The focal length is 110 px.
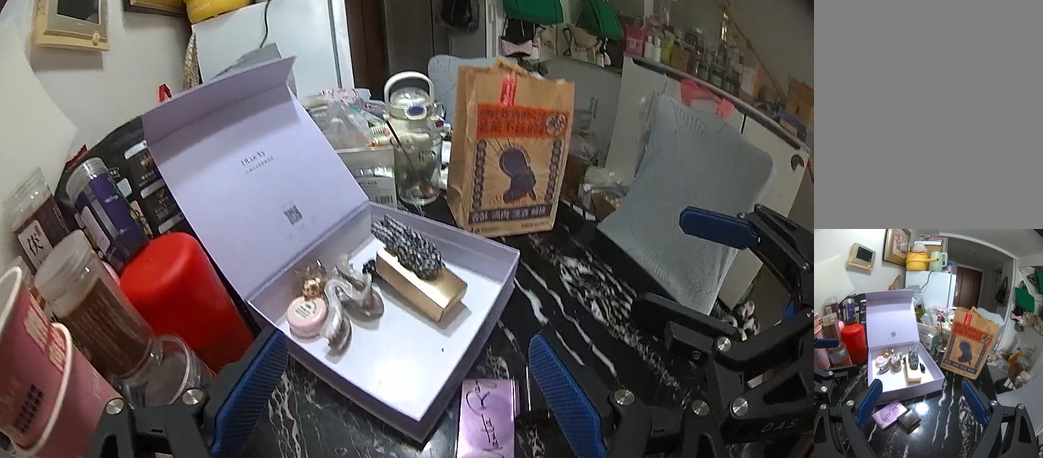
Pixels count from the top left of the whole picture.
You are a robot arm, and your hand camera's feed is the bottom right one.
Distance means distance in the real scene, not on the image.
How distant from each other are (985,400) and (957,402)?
26.5 centimetres

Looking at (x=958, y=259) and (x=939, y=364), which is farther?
(x=958, y=259)

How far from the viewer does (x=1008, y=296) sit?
1.48m

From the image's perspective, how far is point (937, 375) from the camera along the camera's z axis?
348mm

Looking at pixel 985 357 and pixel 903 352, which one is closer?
pixel 985 357

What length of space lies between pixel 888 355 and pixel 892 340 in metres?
0.07

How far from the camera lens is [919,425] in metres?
0.22

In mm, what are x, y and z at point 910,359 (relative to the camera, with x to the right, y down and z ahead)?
(-58, 51, 344)

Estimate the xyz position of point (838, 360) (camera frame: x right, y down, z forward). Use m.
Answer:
(-0.303, 0.053, 0.268)

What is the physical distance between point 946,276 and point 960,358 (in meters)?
0.89

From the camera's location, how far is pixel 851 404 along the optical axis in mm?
59

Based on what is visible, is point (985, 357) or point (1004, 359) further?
point (1004, 359)

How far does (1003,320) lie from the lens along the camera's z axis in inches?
63.70

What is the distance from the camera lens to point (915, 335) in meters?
0.47

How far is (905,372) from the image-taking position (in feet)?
1.25

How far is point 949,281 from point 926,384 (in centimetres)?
98.7

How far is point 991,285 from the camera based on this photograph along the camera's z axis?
248.8cm

